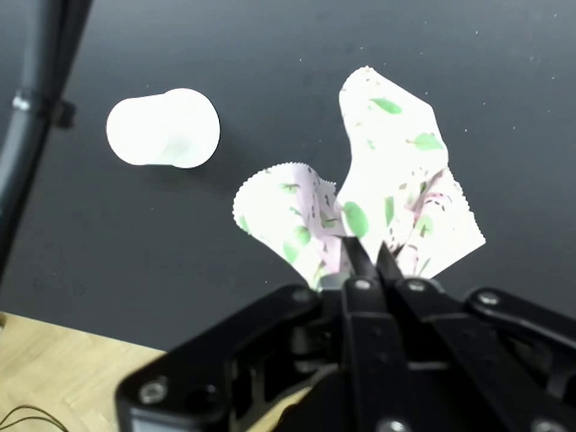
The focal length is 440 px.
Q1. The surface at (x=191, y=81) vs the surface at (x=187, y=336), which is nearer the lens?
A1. the surface at (x=191, y=81)

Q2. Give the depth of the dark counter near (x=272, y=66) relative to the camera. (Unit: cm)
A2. 48.1 centimetres

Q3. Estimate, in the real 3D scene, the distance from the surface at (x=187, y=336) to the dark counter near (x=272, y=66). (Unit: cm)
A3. 35.7 centimetres

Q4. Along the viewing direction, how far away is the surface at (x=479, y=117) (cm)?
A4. 45.4 centimetres

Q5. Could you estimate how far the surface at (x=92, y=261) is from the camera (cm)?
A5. 58.3 centimetres

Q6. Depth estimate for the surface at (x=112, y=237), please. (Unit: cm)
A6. 56.9 centimetres

